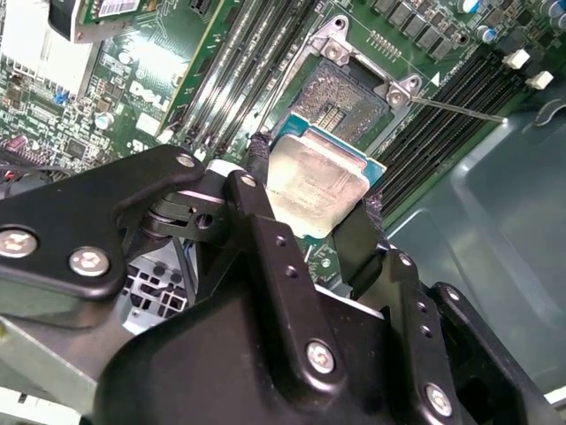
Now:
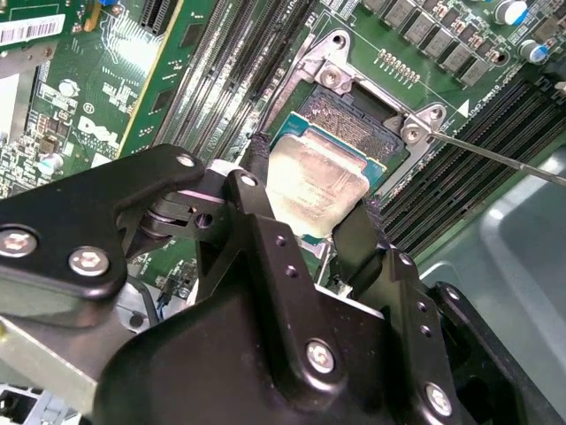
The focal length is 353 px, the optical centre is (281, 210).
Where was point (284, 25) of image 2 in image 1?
[298, 10]
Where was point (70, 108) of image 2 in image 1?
[125, 74]
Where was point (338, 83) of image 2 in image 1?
[338, 56]
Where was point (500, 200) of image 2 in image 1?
[466, 156]
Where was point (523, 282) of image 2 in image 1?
[480, 213]
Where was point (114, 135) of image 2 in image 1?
[158, 97]
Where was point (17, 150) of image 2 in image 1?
[77, 110]
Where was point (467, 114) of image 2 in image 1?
[438, 84]
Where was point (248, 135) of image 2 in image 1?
[266, 98]
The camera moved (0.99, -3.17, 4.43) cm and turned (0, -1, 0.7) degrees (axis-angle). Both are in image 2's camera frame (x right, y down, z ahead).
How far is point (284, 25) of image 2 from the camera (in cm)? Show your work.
Match in image 1: (298, 10)
Lens distortion: small
Without the rotation = (298, 10) rotated by (0, 1, -0.7) degrees = (302, 10)
Parallax in x = 302 - 284 = 18 px
Pixels from centre = 302 - 281 = 21 px
Depth = (focal length * move right - pixels from centre * move ahead) / parallax = (353 * 0.99 - 21 * 4.43) / 18 = (349.47 - 93.03) / 18 = 256.44 / 18 = 14.2 cm
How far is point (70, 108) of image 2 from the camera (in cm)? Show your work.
Match in image 1: (125, 74)
Lens distortion: small
Without the rotation = (125, 74) rotated by (0, 1, -0.7) degrees = (131, 77)
Parallax in x = 131 - 70 = 61 px
Pixels from centre = 131 - 281 = -150 px
Depth = (focal length * move right - pixels from centre * move ahead) / parallax = (353 * 0.99 - (-150) * 4.43) / 61 = (349.47 - (-664.5)) / 61 = 1013.97 / 61 = 16.6 cm
